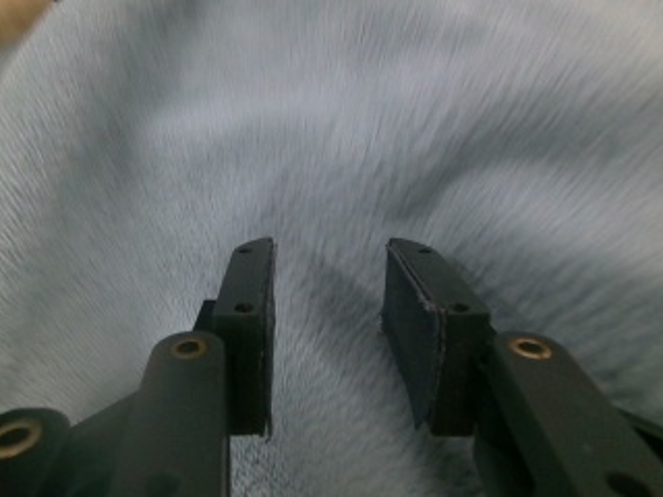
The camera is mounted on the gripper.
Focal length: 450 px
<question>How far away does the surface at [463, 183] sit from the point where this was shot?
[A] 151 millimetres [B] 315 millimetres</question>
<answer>A</answer>
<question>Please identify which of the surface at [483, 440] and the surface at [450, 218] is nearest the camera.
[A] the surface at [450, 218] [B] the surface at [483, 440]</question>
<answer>B</answer>
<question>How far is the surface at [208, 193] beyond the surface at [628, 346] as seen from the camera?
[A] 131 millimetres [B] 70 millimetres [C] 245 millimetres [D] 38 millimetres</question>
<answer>B</answer>
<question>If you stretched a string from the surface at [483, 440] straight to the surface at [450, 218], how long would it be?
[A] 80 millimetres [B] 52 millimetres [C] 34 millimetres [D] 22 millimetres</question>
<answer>A</answer>
